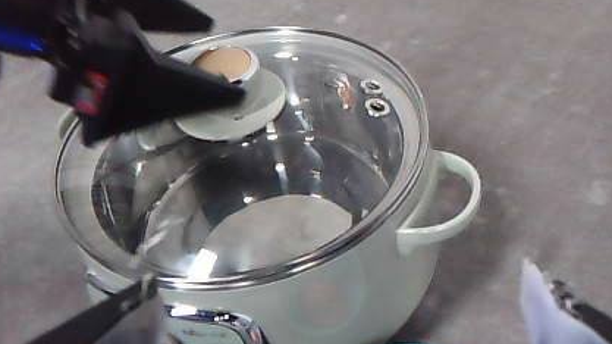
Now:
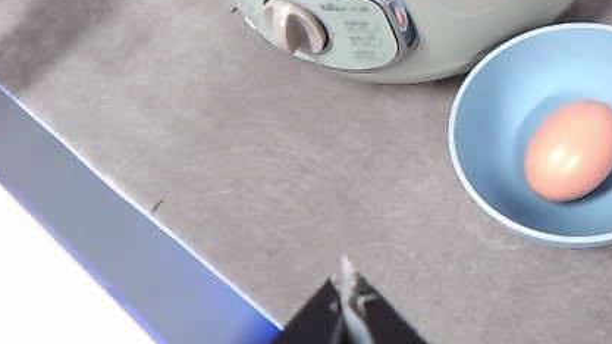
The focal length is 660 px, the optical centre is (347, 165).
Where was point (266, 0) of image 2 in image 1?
hidden
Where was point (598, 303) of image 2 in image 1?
out of view
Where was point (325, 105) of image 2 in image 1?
out of view
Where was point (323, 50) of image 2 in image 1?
out of view
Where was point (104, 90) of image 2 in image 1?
out of view
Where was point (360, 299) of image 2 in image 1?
on the gripper
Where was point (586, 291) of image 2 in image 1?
out of view
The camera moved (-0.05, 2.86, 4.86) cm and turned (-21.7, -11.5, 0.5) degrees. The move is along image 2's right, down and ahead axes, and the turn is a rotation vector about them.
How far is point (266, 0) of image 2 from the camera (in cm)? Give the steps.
Match in image 1: hidden, so can't triangulate
Depth by eye ~ 36.1 cm
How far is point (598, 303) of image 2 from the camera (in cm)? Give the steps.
Match in image 1: out of view, so can't triangulate
Depth by eye ~ 34.3 cm
